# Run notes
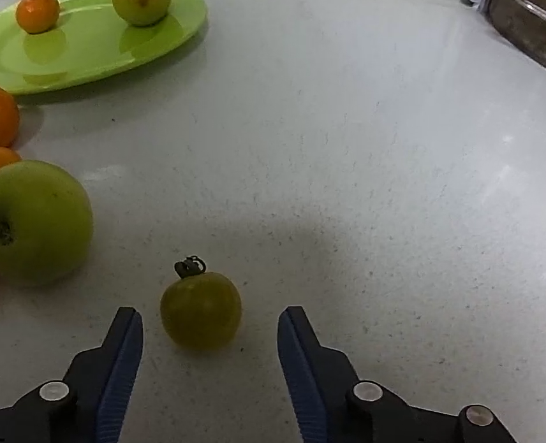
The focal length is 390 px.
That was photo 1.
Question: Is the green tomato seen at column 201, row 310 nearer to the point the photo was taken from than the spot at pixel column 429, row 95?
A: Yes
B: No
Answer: A

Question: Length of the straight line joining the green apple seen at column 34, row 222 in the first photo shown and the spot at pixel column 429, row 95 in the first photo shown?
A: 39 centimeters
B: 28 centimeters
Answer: B

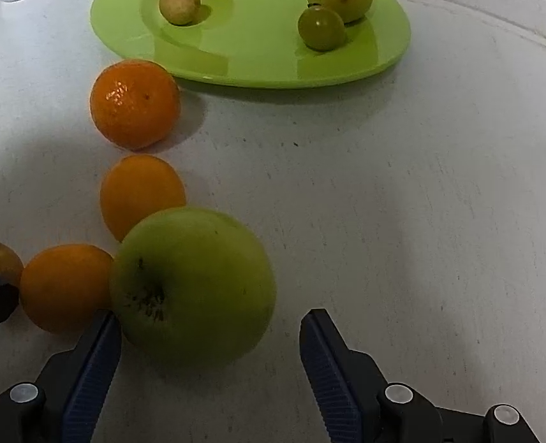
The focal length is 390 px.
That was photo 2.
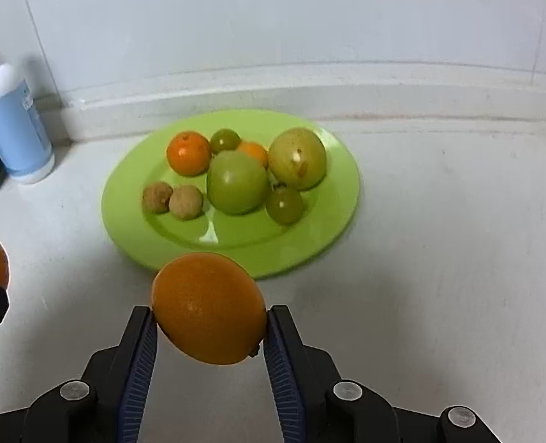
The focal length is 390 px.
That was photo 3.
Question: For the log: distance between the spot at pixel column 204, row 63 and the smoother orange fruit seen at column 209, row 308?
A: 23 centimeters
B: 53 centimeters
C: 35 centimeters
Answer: C

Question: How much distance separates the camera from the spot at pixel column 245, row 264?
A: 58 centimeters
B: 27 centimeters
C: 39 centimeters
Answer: B

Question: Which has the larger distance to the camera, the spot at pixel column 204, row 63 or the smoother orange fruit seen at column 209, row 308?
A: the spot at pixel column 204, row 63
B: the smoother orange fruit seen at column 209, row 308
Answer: A

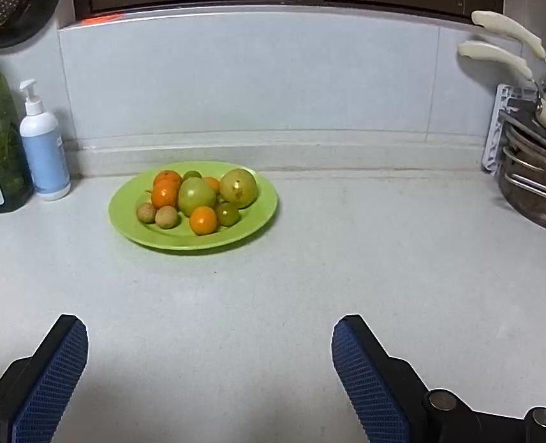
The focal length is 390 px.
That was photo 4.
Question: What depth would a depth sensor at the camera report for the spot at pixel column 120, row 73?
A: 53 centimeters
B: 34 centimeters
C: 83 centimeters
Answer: A

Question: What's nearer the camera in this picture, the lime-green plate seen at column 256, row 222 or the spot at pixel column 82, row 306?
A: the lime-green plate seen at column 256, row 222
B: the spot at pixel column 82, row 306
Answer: B

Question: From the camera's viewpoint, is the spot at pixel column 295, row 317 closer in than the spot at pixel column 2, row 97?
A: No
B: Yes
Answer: B

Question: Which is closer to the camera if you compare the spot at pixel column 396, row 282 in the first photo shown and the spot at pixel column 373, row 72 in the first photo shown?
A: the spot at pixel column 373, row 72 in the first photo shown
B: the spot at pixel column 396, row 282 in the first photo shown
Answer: B

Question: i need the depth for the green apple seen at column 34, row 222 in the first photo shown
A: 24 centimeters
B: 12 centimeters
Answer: B

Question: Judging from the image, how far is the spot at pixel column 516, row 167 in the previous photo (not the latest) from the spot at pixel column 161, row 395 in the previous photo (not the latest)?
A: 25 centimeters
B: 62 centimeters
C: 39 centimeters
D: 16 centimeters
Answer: C

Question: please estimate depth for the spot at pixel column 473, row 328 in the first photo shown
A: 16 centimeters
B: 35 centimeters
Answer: A

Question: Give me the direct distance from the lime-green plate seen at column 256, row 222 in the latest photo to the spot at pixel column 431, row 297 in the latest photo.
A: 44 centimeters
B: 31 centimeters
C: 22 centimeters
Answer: C

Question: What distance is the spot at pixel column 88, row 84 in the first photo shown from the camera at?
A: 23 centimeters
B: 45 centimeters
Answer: A

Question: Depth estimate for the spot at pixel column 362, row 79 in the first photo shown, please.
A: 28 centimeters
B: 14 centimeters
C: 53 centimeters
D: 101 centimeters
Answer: A

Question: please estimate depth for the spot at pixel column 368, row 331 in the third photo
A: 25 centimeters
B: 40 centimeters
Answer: A

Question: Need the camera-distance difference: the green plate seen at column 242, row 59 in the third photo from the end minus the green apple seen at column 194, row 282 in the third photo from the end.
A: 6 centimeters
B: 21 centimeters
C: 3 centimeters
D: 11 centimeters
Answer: D

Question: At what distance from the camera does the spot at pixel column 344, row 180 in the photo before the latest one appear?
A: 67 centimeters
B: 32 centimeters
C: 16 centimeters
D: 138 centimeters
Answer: B

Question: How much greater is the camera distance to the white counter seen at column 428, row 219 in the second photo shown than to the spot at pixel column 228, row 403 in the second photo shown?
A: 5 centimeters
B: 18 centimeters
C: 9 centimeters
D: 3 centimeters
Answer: A

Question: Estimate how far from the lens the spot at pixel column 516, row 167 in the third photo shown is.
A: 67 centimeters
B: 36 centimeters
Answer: B

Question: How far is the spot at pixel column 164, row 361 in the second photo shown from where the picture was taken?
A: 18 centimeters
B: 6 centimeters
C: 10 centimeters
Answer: C

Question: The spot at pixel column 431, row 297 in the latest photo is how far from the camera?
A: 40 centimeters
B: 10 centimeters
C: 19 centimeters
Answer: A

